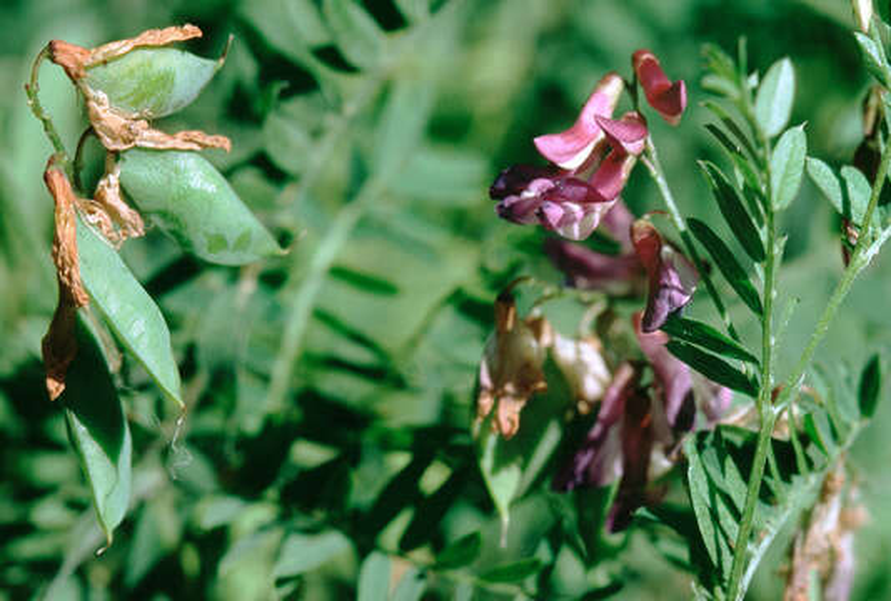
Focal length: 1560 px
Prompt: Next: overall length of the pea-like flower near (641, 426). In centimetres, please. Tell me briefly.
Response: 2 centimetres, roughly.

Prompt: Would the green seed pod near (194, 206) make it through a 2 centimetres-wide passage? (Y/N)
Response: Y

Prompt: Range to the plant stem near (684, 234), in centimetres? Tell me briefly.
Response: Looks like 18 centimetres.

